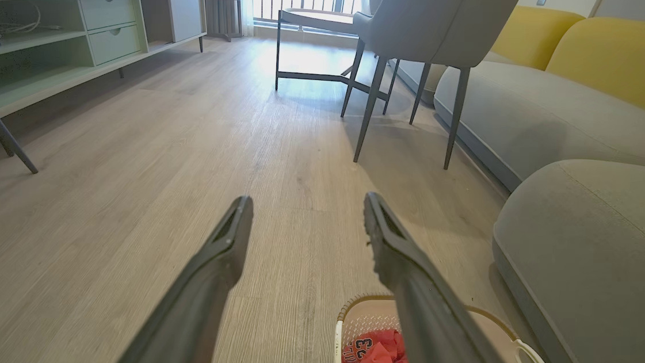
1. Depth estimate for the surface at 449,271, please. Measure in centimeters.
The camera is 73.8 centimeters from the surface at 449,271.
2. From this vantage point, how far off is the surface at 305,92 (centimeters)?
Close to 179.4 centimeters.
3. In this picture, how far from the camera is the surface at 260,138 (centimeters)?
It's roughly 122.6 centimeters from the lens.
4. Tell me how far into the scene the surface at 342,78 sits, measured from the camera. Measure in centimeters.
Looks like 172.1 centimeters.
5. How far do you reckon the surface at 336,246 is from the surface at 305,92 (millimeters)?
Roughly 1283 millimeters.
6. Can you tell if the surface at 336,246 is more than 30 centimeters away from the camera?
Yes.
